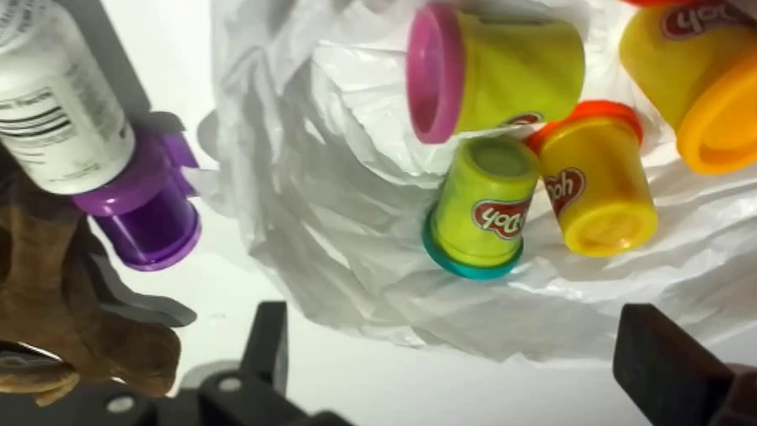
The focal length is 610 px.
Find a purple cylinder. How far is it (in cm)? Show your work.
Position in the image: (140, 209)
Edge pixels: (109, 238), (181, 179)
Span in pixels = sqrt((181 - 109)^2 + (238 - 179)^2) = 93 px
Physical span ≈ 4.3 cm
Depth = focal length * physical span / span in pixels = 610 * 4.3 / 93 = 28.2 cm
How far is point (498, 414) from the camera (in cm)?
61.2
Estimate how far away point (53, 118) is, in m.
0.223
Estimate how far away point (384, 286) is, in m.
0.269
